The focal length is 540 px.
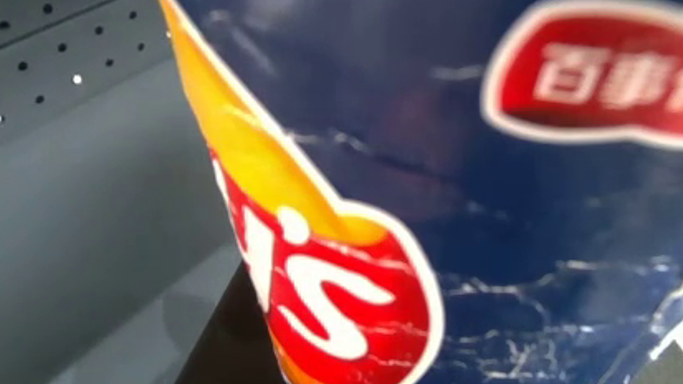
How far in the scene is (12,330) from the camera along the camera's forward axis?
25.2cm

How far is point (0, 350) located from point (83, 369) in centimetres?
3.8

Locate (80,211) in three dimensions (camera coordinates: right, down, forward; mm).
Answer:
(-141, 11, 300)

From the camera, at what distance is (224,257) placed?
28.5 cm

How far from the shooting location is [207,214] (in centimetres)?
30.7

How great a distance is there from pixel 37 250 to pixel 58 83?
11.5cm

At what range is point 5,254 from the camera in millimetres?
279

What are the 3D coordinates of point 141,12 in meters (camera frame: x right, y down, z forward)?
(-0.129, -0.116, 0.362)

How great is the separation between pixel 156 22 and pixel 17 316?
0.210 m

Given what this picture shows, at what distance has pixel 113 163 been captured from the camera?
12.85 inches

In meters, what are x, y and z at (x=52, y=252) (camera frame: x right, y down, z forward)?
(-0.146, 0.031, 0.282)

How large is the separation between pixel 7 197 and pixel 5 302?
0.068 m

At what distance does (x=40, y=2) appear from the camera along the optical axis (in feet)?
1.019

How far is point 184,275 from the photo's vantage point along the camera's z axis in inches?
10.94

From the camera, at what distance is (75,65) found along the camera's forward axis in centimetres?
34.3

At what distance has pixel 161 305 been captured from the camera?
26.6 centimetres
